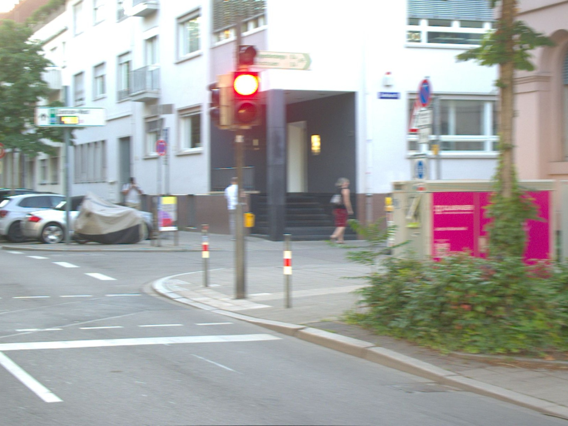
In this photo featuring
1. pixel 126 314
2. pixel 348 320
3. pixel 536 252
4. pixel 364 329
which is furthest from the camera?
pixel 126 314

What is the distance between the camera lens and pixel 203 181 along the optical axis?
3917cm

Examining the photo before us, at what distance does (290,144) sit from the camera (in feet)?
107

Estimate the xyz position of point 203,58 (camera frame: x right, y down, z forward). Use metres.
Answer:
(-2.56, -4.92, 38.93)

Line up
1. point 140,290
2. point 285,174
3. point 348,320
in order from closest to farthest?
point 348,320 → point 140,290 → point 285,174

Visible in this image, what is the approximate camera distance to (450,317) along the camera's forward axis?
1166 cm

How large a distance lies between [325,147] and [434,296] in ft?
80.8

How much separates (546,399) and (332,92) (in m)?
25.0

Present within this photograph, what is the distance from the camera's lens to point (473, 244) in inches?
543

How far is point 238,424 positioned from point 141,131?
3914 centimetres

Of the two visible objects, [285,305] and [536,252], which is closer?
[536,252]

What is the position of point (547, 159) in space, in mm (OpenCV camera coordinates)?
(4560, -920, 21162)

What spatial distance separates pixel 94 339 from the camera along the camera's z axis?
42.2 ft

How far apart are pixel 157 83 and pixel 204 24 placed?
3.63 metres

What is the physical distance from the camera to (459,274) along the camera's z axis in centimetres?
1134

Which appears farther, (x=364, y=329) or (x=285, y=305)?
(x=285, y=305)

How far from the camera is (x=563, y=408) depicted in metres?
9.06

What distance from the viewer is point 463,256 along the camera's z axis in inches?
537

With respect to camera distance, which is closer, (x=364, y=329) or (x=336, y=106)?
(x=364, y=329)

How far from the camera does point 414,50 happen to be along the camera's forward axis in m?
33.8

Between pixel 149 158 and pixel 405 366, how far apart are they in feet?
115

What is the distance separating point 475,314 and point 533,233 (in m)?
3.21

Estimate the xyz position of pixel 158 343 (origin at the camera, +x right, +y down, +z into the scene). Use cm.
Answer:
(-132, 135, 1274)
